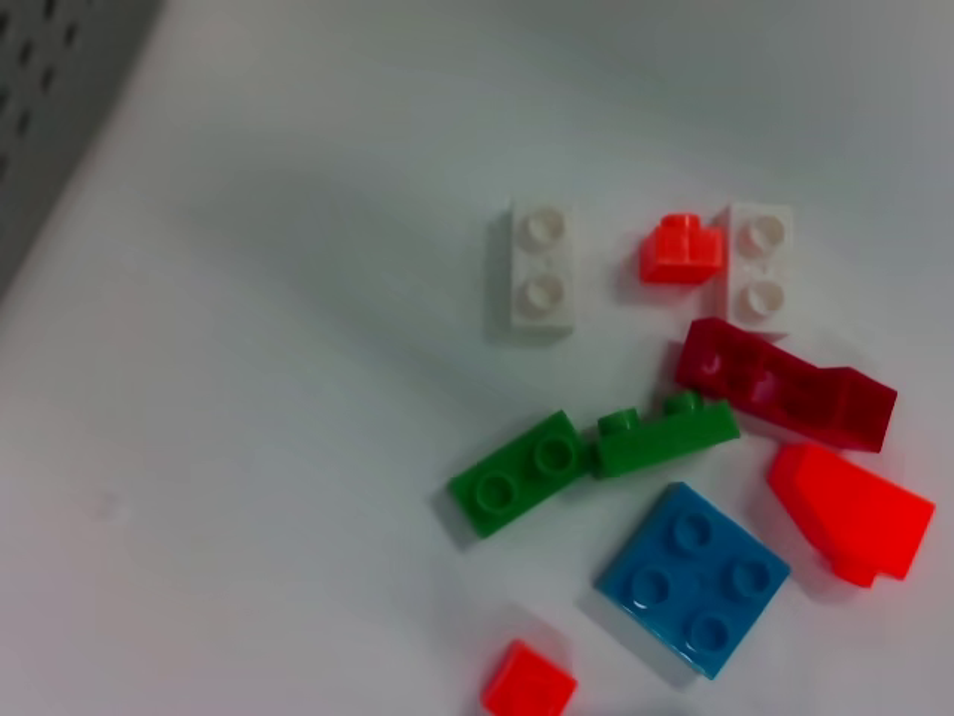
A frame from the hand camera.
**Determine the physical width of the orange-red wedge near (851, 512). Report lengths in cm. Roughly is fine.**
About 2 cm

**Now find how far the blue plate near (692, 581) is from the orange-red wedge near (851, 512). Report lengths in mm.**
About 38 mm

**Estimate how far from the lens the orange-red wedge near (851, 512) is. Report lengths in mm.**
About 201 mm

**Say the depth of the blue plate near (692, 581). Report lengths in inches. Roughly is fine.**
About 8 in

